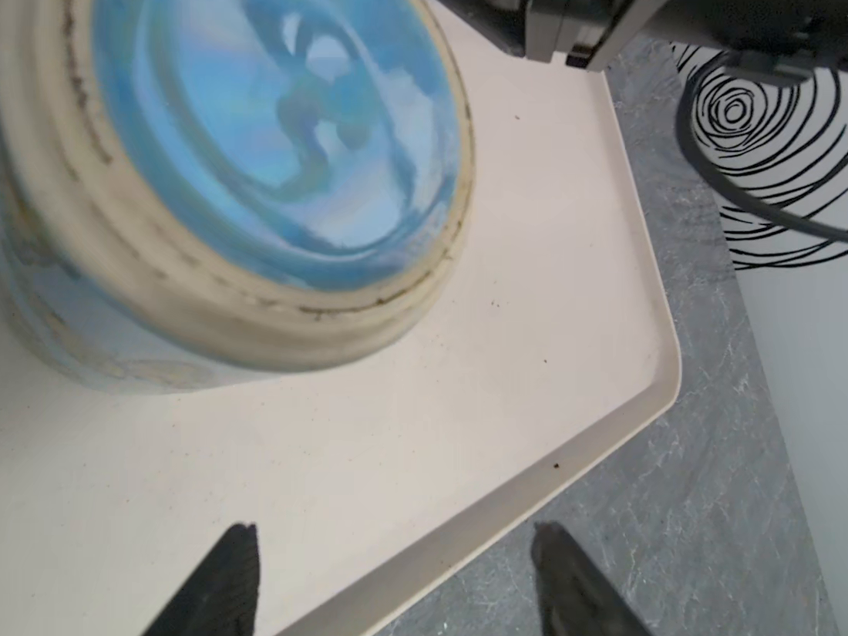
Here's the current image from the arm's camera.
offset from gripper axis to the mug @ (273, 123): 1.8 centimetres to the left and 6.8 centimetres up
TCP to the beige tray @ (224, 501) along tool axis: 5.7 centimetres
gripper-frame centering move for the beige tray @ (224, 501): 5.6 centimetres to the left and 5.7 centimetres down
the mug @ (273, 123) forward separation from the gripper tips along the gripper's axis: 1.9 centimetres
